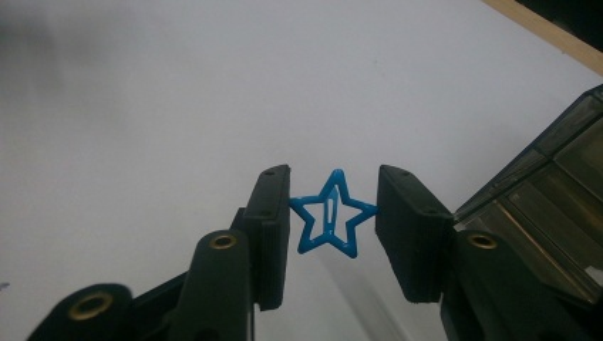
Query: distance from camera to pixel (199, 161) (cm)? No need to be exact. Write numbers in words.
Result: Twenty-one centimetres
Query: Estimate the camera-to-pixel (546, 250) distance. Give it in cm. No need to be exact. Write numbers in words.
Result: Fifteen centimetres
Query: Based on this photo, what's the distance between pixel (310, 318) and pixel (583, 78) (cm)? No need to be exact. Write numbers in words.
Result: Thirty-five centimetres
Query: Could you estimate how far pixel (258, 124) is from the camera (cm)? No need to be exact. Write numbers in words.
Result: Twenty-three centimetres
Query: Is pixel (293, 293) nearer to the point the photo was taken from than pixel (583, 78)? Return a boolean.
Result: True
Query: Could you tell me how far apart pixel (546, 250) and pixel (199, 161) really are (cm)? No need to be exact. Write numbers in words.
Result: Twenty centimetres
